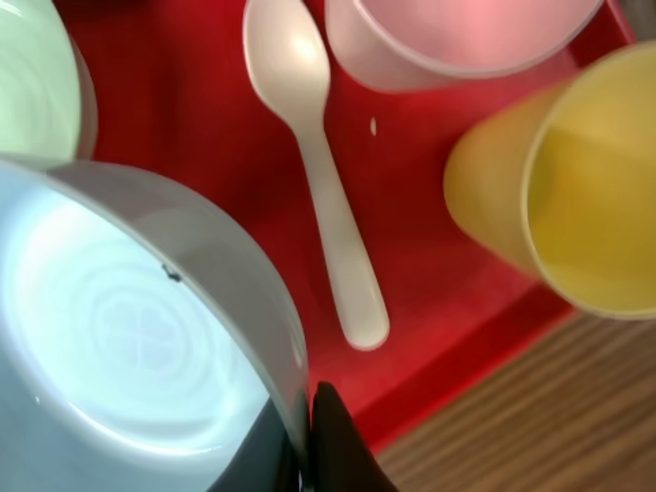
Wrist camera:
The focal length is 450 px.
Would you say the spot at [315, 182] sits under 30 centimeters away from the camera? Yep
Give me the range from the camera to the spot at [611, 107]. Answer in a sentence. It's about 15.2 centimeters away.
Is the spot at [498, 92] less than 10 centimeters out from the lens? Nope
